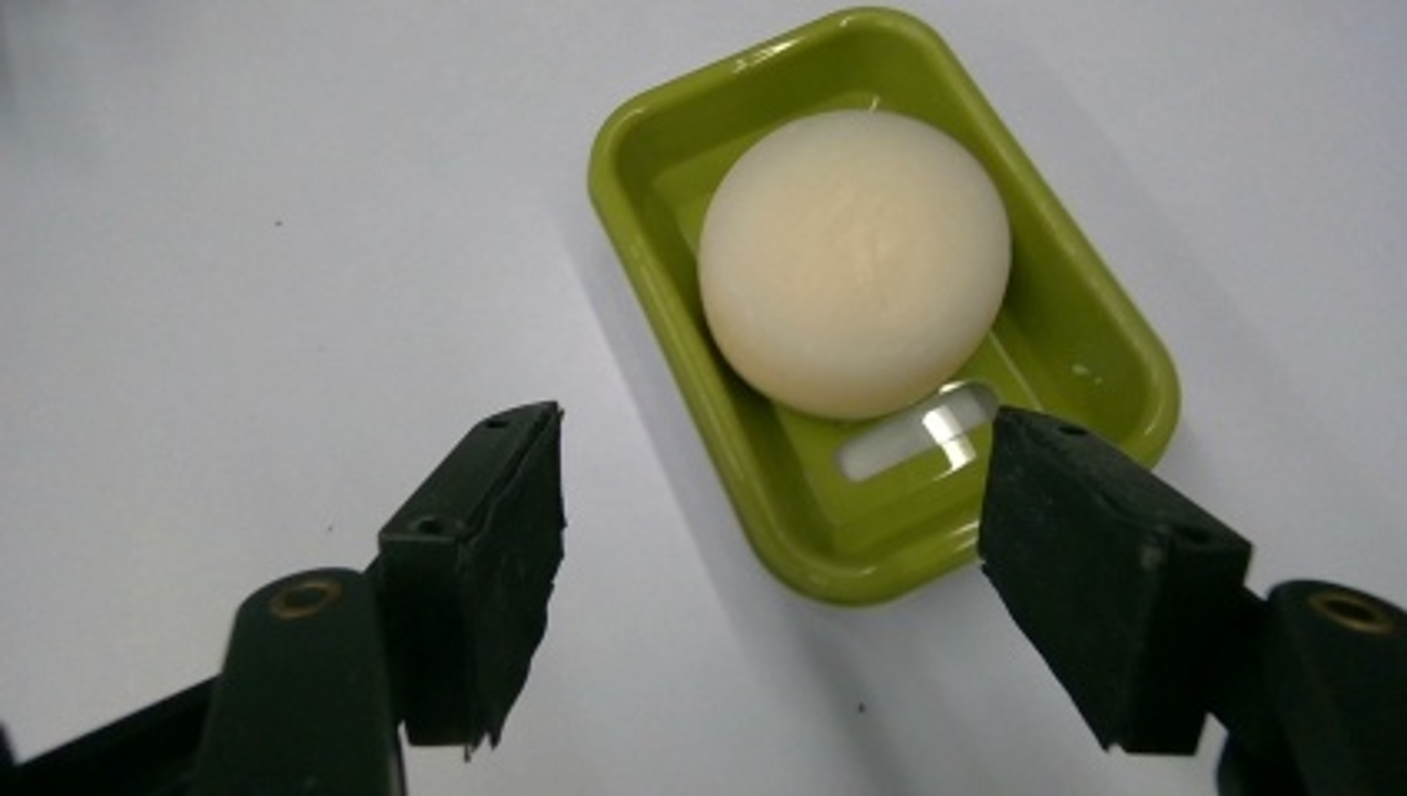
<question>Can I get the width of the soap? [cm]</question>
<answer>The soap is roughly 7cm across.</answer>
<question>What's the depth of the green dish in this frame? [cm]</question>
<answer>The distance between the lens and the green dish is 16cm.</answer>
